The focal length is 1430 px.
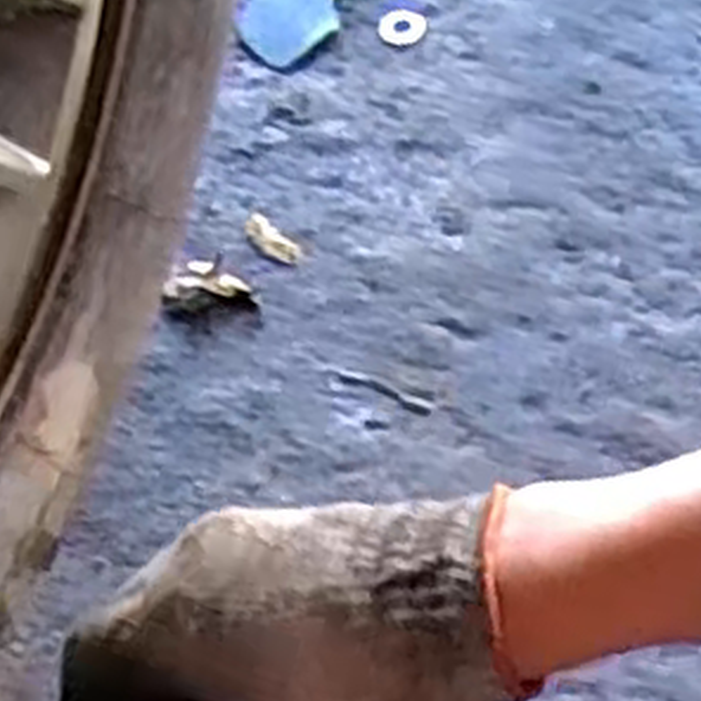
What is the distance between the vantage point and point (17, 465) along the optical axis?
475mm

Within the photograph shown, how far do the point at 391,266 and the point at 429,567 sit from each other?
1.166ft

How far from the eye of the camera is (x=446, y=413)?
669 mm

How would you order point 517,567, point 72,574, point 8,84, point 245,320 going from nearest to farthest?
point 517,567 → point 8,84 → point 72,574 → point 245,320

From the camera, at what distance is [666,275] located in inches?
27.63

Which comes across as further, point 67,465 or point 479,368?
point 479,368

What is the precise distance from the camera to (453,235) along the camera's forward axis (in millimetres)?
726

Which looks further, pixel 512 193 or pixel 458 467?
pixel 512 193

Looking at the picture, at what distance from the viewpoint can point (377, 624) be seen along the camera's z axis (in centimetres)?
37.4

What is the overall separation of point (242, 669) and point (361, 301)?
1.139 ft

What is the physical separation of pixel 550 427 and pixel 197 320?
0.599 feet

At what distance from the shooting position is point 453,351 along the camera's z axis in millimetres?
686

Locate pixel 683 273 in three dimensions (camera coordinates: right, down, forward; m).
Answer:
(0.165, -0.038, 0.700)

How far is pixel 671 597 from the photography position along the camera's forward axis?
365 mm

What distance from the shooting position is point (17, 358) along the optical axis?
18.35 inches

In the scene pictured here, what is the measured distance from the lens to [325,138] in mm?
773

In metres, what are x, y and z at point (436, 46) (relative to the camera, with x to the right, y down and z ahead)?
(0.049, -0.169, 0.805)

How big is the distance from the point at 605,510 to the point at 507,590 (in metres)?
0.037

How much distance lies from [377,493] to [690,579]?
30.0 centimetres

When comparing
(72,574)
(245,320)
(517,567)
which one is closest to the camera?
(517,567)

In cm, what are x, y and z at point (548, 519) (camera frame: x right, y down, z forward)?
(5.3, 4.6, 38.1)

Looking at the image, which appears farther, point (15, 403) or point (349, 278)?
point (349, 278)

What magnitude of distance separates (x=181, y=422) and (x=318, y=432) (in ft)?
0.217
